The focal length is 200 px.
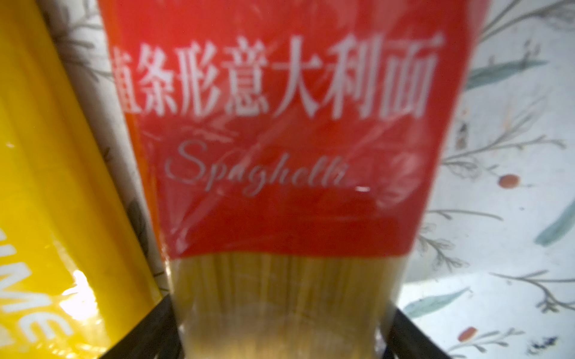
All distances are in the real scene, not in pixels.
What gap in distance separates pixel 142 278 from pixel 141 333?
0.027 metres

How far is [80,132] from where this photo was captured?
0.064 meters

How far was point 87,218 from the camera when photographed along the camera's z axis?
0.066 meters

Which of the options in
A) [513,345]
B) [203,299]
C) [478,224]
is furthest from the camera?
[513,345]

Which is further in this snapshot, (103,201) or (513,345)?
(513,345)

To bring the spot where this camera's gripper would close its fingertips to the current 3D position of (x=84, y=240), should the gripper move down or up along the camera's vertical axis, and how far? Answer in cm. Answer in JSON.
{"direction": "up", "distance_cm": 3.0}

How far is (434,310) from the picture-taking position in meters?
0.101

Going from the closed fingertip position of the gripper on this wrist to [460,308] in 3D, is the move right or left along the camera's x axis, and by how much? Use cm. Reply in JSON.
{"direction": "right", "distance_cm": 9.3}

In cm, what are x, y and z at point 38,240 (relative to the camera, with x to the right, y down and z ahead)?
(-7.2, 1.9, 6.1)

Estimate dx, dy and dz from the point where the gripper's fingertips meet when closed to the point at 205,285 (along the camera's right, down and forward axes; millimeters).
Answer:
(-20, -20, -36)

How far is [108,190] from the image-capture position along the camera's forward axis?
72 millimetres

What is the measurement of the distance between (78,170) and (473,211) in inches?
5.69

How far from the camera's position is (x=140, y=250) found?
0.278 feet

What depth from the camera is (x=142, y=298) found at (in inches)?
3.30

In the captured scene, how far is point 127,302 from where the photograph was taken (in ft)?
0.259

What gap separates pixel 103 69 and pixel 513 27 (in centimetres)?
12.8

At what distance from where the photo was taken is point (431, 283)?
95 millimetres

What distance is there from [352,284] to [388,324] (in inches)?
1.01

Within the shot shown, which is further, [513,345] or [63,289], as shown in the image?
[513,345]

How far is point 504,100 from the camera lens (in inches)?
2.63

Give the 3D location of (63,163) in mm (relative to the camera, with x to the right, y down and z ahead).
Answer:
(-64, -3, 60)

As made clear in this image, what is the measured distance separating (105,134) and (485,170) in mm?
142

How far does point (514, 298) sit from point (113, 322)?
0.586 ft

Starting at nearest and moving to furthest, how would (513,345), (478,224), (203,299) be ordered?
(203,299)
(478,224)
(513,345)

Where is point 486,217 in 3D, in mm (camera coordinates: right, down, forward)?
(86, 16, 82)

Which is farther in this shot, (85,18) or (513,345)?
(513,345)

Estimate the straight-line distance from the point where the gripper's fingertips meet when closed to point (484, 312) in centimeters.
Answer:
10.7
